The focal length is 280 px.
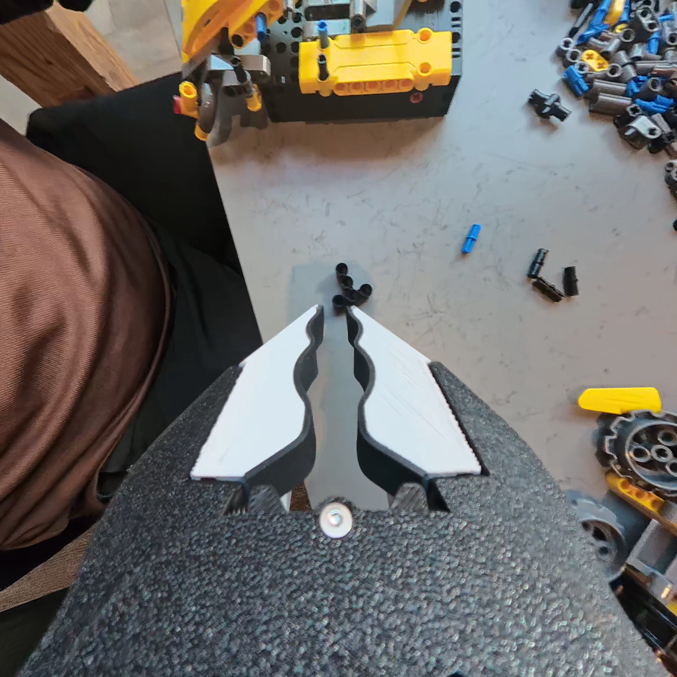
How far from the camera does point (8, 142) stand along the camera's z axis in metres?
0.198

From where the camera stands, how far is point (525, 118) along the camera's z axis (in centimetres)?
16.3

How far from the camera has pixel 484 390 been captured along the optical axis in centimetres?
15.8

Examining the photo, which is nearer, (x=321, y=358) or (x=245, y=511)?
(x=245, y=511)

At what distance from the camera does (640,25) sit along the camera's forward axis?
0.494 ft

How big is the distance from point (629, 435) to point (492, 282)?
0.098 m

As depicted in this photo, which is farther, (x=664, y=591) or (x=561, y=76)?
(x=561, y=76)

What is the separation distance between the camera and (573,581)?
0.047 metres

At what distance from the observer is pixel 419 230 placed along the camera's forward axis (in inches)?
6.47

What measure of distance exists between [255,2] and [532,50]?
6.13 inches

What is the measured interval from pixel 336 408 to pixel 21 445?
198 millimetres

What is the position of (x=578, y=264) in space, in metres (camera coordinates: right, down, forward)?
(0.133, -0.041, 0.157)

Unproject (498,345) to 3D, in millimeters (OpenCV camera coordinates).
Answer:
(89, 4, 158)

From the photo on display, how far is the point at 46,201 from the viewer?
192 mm

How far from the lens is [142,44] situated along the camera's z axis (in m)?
0.929

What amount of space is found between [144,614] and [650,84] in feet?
0.940

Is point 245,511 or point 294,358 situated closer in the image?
point 245,511

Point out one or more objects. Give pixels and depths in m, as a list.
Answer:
- grey toothed wheel (648, 452): 0.136 m
- small blue pin (470, 238): 0.157 m
- grey desk (421, 190): 0.166 m
